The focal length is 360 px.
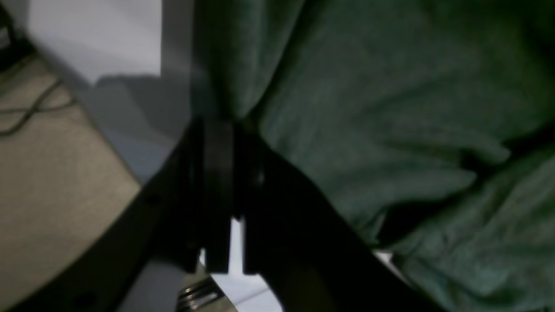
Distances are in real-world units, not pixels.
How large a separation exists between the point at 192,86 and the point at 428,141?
107 millimetres

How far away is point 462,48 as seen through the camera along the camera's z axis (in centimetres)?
15.7

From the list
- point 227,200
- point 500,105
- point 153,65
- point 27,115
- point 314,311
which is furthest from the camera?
point 27,115

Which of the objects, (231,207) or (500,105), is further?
(500,105)

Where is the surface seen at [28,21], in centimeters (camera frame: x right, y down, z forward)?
(-8.1, -4.4, 10.9)

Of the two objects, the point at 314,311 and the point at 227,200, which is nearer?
the point at 314,311

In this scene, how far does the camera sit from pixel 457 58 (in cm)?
15.8

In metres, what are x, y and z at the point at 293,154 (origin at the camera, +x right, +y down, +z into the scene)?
(0.006, 0.000, 0.149)

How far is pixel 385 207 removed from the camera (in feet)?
0.589

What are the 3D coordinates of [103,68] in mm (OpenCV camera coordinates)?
(-63, -31, 123)

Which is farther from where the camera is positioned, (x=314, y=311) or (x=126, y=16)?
(x=126, y=16)

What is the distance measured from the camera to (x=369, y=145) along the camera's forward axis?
0.528ft

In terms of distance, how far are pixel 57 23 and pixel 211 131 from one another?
2.65 inches

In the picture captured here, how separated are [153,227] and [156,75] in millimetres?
78

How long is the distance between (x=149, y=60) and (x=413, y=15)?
10.0cm

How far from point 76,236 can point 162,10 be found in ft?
3.234

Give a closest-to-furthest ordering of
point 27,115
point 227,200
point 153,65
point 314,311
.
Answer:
point 314,311
point 227,200
point 153,65
point 27,115

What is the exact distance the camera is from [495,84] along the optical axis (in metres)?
0.170

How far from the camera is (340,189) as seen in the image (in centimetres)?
16.4

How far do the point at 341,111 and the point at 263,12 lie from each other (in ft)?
0.166

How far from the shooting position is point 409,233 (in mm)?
188

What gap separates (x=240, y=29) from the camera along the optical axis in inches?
4.60

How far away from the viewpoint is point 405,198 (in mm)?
181
